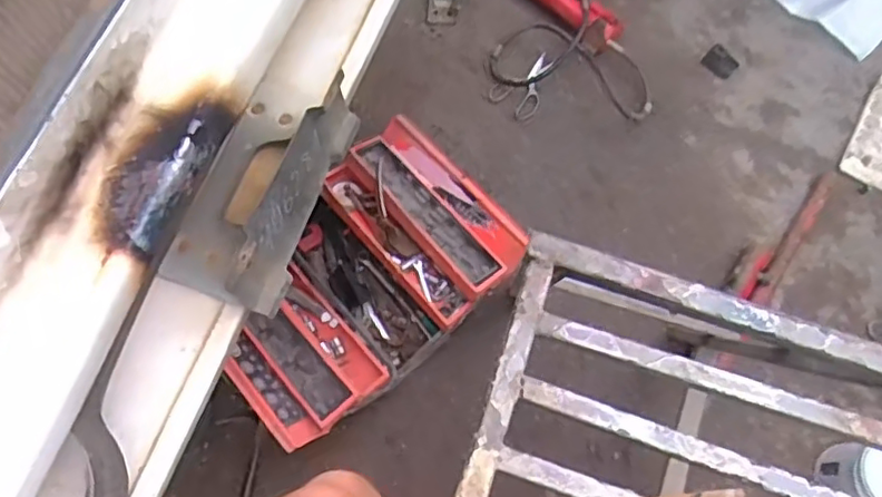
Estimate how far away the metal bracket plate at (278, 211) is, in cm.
86.0
